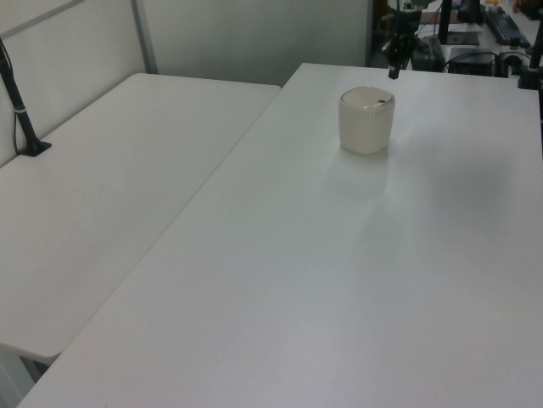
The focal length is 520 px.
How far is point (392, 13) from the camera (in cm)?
119.6
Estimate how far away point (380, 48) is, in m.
1.236
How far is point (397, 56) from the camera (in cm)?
126.0
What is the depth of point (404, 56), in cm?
127.8
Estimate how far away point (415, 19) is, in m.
1.189
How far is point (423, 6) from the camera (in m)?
1.170
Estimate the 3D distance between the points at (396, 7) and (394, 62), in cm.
13.7
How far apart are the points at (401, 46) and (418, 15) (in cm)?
7.9
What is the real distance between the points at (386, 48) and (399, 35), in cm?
4.0
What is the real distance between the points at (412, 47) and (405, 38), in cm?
4.6
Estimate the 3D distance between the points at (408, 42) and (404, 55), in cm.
3.5
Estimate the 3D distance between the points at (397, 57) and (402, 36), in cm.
5.0
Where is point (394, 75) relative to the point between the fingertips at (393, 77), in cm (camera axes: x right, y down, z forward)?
0.1, -0.3, -1.6
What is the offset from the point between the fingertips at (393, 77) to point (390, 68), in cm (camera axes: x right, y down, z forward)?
-1.2, -1.8, -2.3
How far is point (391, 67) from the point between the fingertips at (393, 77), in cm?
3.3
